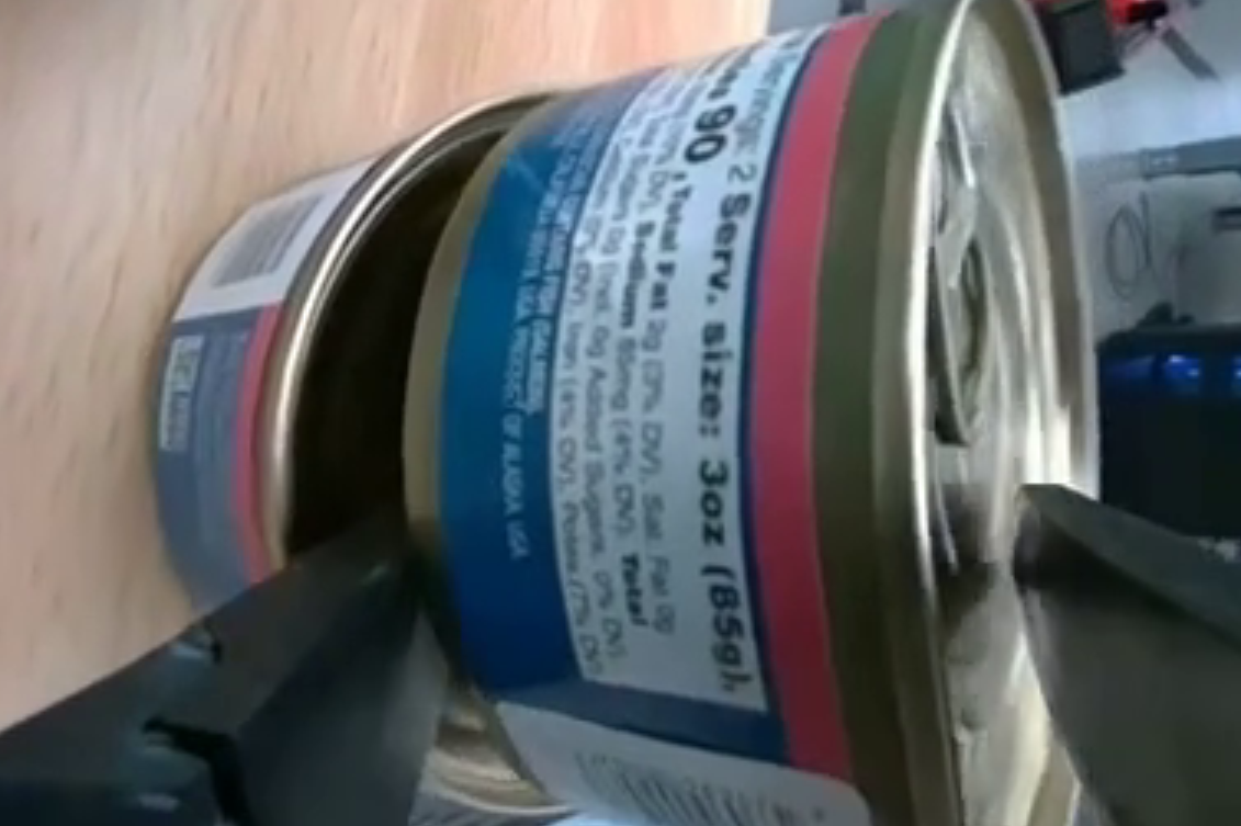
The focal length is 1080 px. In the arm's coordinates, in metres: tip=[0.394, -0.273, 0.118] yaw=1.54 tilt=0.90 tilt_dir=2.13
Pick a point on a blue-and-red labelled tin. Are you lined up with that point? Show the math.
Blue-and-red labelled tin: pixel (653, 432)
Spot straight below the gripper: (721, 546)
Gap right in the picture ≈ -0.022 m
Gap up in the picture ≈ 0.011 m
Picture right, in the arm's axes = (cos(yaw), sin(yaw)) = (cos(1.54), sin(1.54)) = (0.031, 1.000)
Picture up, in the arm's axes = (-sin(yaw), cos(yaw)) = (-1.000, 0.031)
Move = gap right × picture right + gap up × picture up = -0.022 × (0.031, 1.000) + 0.011 × (-1.000, 0.031) = (-0.012, -0.022) m
New position = tip + move = (0.394, -0.273) + (-0.012, -0.022) = (0.382, -0.295) m
Distance to move = √((-0.012)² + (-0.022)²) = 0.025 m
Lined up (within 0.02 m)? 0.025 ≥ 0.02, so no
